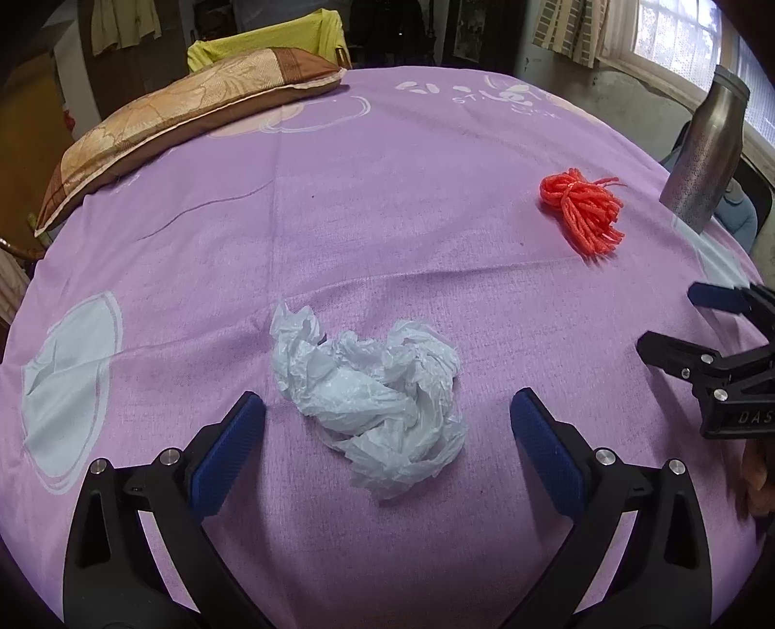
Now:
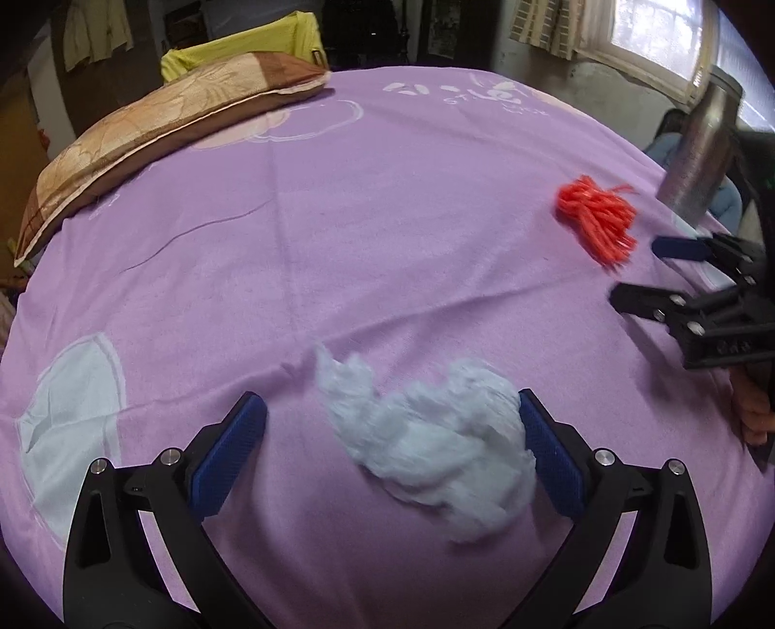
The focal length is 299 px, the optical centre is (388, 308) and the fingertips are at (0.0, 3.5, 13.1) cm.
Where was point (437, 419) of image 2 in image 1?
[367, 370]
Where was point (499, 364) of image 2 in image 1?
[451, 336]
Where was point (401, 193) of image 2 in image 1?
[389, 180]
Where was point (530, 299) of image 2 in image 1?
[496, 279]
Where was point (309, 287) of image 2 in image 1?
[288, 257]
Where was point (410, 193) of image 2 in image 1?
[398, 180]
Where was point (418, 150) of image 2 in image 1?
[415, 143]
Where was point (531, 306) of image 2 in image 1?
[496, 285]
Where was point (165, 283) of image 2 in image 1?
[169, 251]
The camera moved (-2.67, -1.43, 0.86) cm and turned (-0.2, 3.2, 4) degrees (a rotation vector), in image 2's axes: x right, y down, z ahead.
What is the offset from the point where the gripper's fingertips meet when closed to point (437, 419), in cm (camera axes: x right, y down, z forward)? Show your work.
Match in image 1: (367, 370)
Lens distortion: small
With the camera's turn undone = (367, 370) rotated by (0.2, -3.2, -4) degrees = (355, 371)
Shift in x = 355 - 437 = -82 px
Pixels from centre = 355 - 388 = -33 px
Depth = (focal length * move right - pixels from centre * move ahead) / shift = (299 * (-2.67) - (-33) * 0.86) / (-82) = (-798.33 - (-28.38)) / (-82) = -769.95 / (-82) = 9.4 cm
Right of the camera ≈ 1.7 cm
Down from the camera ≈ 3.7 cm
Offset = (right, down, depth) - fingertips = (1.7, 3.7, 9.4) - (0.0, 3.5, 13.1) = (1.7, 0.2, -3.7) cm
Would closing now pinch that exact spot? maybe
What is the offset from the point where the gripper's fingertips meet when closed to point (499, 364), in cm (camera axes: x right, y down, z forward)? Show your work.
Match in image 1: (451, 336)
Lens distortion: too large to triangulate
Depth by eye ≈ 12.2 cm
Right of the camera ≈ 4.8 cm
Down from the camera ≈ 2.4 cm
Offset = (right, down, depth) - fingertips = (4.8, 2.4, 12.2) - (0.0, 3.5, 13.1) = (4.8, -1.1, -0.9) cm
Would closing now pinch that exact spot? maybe
